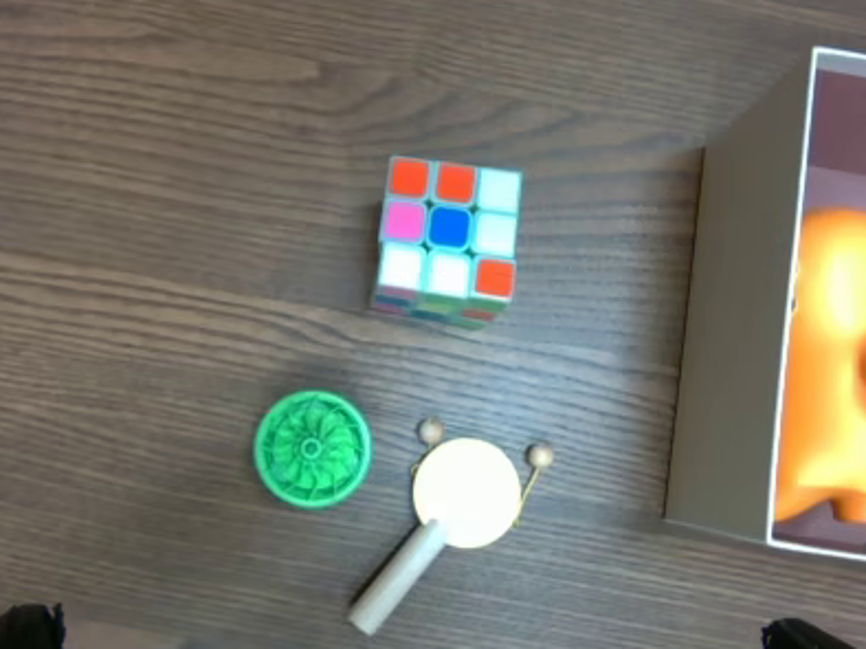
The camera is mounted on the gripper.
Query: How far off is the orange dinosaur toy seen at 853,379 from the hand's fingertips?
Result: The orange dinosaur toy seen at 853,379 is 26.9 centimetres away.
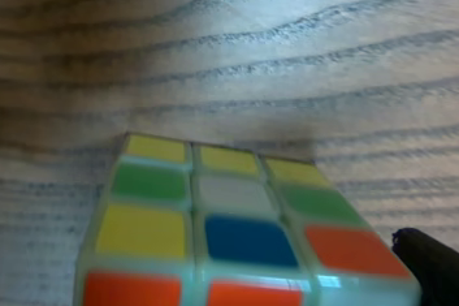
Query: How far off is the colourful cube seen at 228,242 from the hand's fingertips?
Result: The colourful cube seen at 228,242 is 2.4 centimetres away.
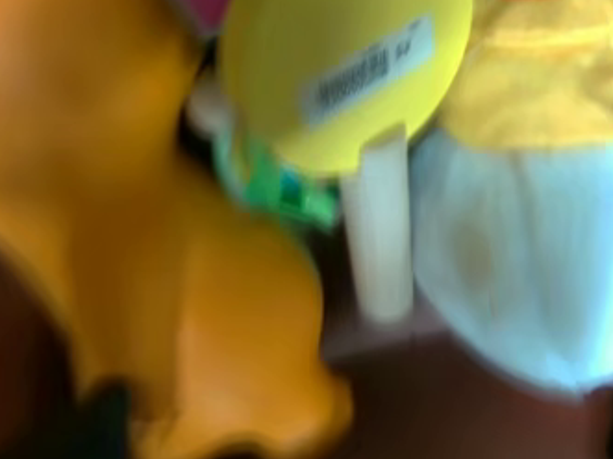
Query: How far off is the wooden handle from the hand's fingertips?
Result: The wooden handle is 4.1 centimetres away.
